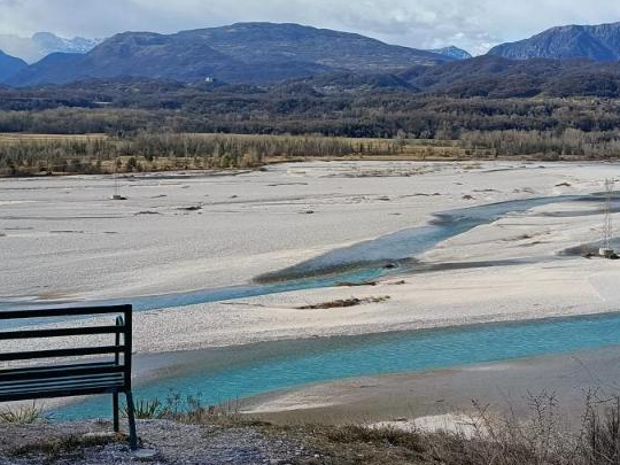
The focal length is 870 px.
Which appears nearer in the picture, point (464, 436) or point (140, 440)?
point (140, 440)

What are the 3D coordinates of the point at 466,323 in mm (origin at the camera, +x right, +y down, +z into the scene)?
(3652, 2103, 20202)

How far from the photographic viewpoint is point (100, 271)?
88.8ft

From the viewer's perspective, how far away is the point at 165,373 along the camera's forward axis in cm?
1633

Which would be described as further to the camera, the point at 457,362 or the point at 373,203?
the point at 373,203

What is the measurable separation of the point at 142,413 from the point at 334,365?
294 inches

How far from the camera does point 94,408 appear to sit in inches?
561

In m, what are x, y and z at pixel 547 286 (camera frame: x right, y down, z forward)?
(6.64, 1.51, 24.21)

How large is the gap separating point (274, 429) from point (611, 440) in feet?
10.8

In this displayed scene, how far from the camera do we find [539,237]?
34367 millimetres

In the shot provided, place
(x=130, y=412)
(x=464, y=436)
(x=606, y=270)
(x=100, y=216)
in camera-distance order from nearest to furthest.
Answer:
(x=130, y=412) < (x=464, y=436) < (x=606, y=270) < (x=100, y=216)

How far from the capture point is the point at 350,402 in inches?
567

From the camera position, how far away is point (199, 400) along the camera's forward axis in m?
14.7

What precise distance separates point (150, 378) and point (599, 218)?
29716mm

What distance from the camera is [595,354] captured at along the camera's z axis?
57.3 feet

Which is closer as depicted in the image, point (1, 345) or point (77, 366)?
point (77, 366)

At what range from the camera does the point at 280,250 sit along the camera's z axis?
3170 centimetres

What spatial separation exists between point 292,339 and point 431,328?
10.6 ft

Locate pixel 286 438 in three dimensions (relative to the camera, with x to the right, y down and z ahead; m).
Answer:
(-0.22, 1.99, 8.51)

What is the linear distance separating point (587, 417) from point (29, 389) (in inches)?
218

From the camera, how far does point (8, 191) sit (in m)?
54.7

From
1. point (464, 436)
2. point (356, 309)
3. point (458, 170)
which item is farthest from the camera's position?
point (458, 170)

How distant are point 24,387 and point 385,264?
22.4 m
